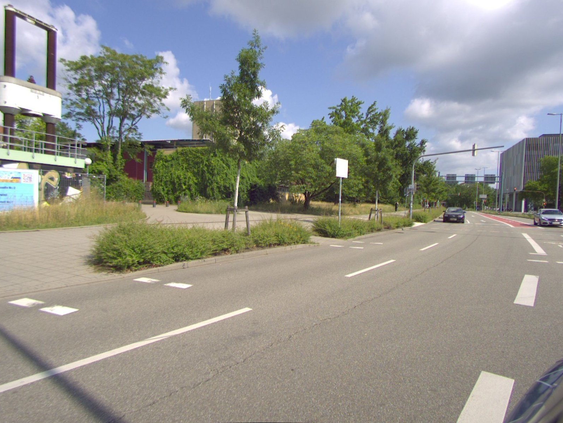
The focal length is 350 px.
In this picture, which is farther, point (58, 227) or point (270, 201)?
point (270, 201)

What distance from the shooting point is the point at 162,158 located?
3597 cm

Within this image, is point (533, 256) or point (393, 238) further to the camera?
point (393, 238)

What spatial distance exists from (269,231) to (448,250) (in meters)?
6.05

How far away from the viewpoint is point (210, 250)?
8.89 meters

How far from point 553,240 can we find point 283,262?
14483mm

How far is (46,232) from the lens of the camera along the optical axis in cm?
1078

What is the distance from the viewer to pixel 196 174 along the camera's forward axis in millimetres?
34889

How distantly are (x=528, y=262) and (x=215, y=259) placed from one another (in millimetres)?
8413

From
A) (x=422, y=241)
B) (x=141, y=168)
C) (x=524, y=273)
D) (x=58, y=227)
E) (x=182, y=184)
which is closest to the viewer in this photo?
(x=524, y=273)

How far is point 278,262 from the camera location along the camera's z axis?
858cm

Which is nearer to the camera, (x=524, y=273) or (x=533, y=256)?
(x=524, y=273)

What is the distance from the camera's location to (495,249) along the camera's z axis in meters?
12.4

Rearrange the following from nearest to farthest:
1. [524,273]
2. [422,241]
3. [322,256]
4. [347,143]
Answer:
[524,273], [322,256], [422,241], [347,143]

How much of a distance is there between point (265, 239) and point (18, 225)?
8.19 meters

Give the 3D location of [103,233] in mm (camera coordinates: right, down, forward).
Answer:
(-3637, 435, 6976)

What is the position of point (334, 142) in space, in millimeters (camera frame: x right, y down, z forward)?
(4361, -5423, 28894)

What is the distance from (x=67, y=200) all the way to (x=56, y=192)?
6.34 feet

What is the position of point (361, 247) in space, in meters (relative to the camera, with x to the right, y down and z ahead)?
(2.69, 1.19, 11.97)

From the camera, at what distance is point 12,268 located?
654 cm

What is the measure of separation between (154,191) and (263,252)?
29.2 metres

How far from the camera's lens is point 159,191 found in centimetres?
3560

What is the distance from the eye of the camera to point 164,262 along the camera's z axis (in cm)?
753
